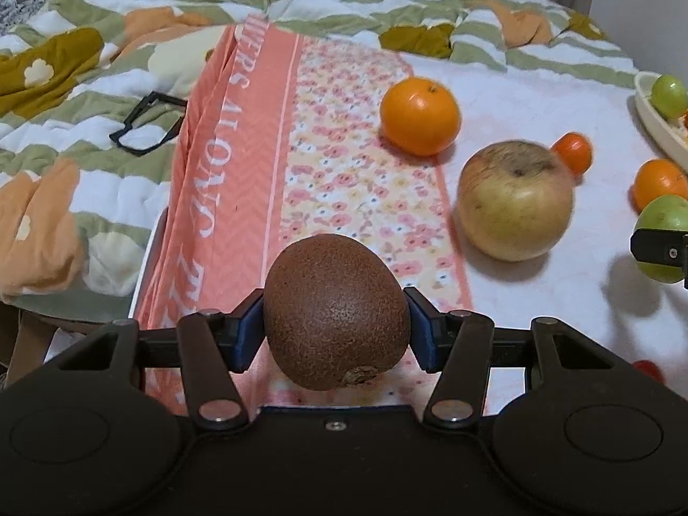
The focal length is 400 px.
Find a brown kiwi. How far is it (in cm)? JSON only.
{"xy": [336, 307], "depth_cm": 12.3}
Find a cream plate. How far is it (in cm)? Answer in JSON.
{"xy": [665, 131], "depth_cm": 29.5}
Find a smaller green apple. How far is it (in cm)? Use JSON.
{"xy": [667, 212], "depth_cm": 16.8}
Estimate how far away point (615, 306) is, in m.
0.208
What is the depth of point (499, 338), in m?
0.096
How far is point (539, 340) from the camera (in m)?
0.084
